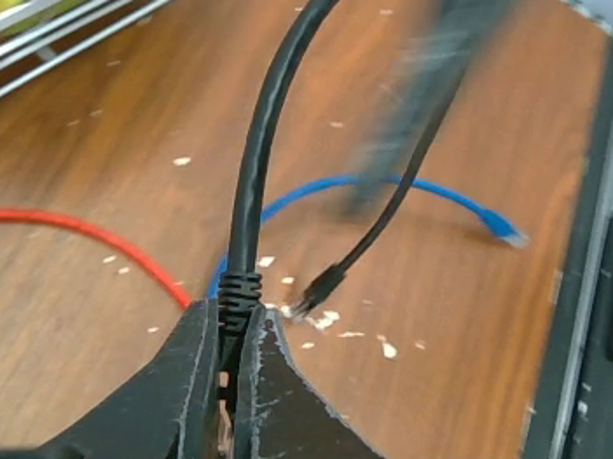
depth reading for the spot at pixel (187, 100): 17.8in
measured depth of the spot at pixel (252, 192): 6.2in
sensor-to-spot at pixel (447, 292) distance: 19.0in
